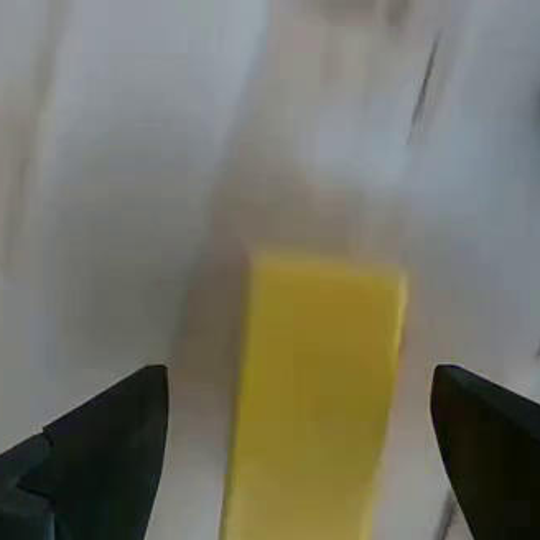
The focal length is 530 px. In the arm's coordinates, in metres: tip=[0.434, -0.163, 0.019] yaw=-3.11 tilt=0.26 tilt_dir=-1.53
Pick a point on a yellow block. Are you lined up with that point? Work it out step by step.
Yellow block: pixel (315, 414)
Going straight down, the gripper lands at: (299, 388)
Error right in the image ≈ 0.002 m
Error up in the image ≈ -0.002 m
Image right, in the arm's axes = (cos(yaw), sin(yaw)) = (cos(-3.11), sin(-3.11)) = (-1.000, -0.032)
Image up, in the arm's axes = (-sin(yaw), cos(yaw)) = (0.032, -1.000)
Move = error right × image right + error up × image up = 0.002 × (-1.000, -0.032) + (-0.002) × (0.032, -1.000) = (-0.002, 0.002) m
Goal = tip + move = (0.434, -0.163) + (-0.002, 0.002) = (0.432, -0.161) m
Length of the move = √((-0.002)² + 0.002²) = 0.003 m
Lined up (within 0.02 m)? 0.003 < 0.02, so yes
